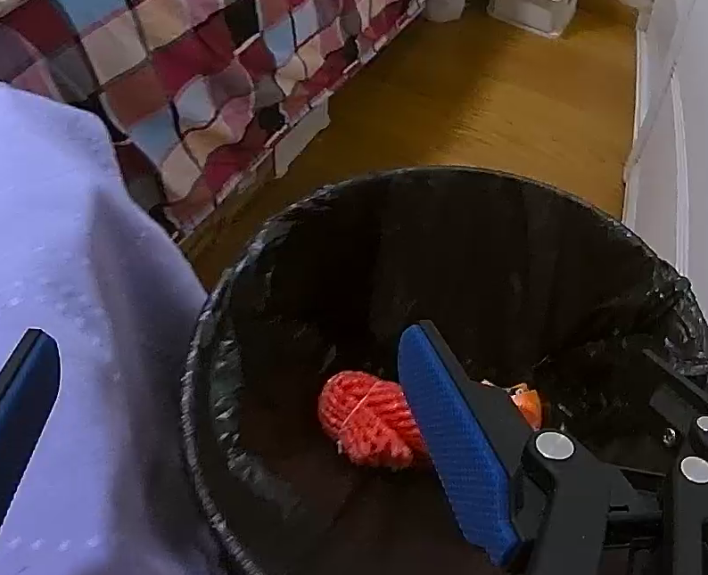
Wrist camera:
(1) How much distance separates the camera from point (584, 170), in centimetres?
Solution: About 119.7 cm
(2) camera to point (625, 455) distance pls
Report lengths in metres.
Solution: About 0.290 m
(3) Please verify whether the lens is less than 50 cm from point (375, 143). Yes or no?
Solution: No
